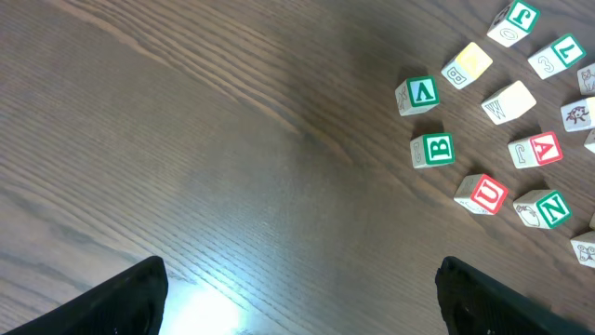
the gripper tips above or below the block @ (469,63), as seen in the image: below
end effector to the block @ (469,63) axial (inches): 9.9
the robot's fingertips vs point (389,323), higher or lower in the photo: higher
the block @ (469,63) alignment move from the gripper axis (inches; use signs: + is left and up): (-6.9, 1.3)
